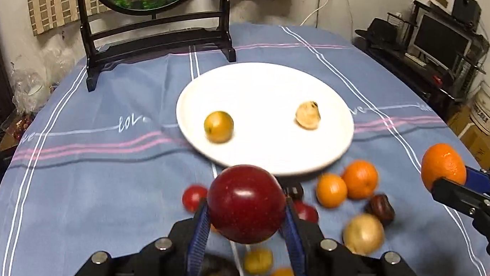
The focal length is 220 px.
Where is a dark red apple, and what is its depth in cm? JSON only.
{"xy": [246, 204], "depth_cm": 9.4}
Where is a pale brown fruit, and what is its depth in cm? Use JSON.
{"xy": [308, 115], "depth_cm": 29.6}
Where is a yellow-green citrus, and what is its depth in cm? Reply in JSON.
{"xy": [219, 126], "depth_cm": 26.5}
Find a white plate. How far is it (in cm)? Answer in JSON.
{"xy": [266, 155], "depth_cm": 27.6}
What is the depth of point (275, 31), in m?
0.616
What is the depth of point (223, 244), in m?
0.198
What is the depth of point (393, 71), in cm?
97.2
